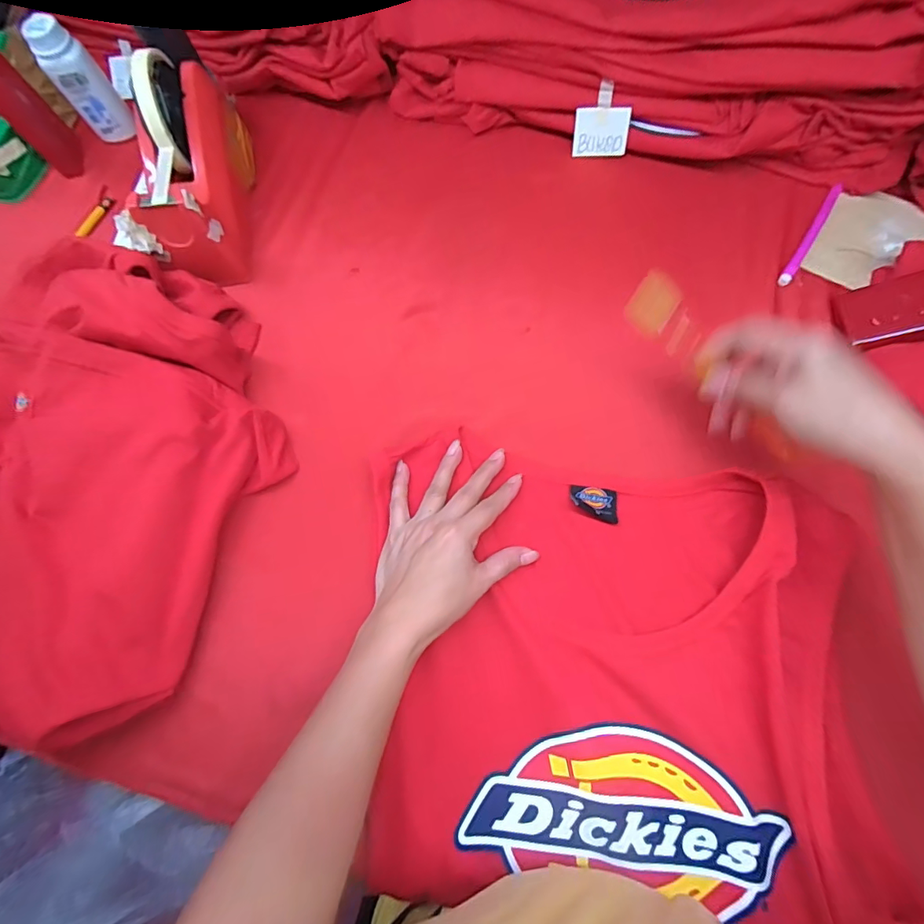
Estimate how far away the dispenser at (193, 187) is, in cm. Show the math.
Opposite edges: (192, 60), (181, 270)
True size: about 19.4 cm
Apparent size = sqrt((192 - 181)^2 + (270 - 60)^2) = 210 px
Focal length: about 450 px
Distance from the camera = focal length * true size / apparent size = 450 * 19.4 / 210 = 41.6 cm
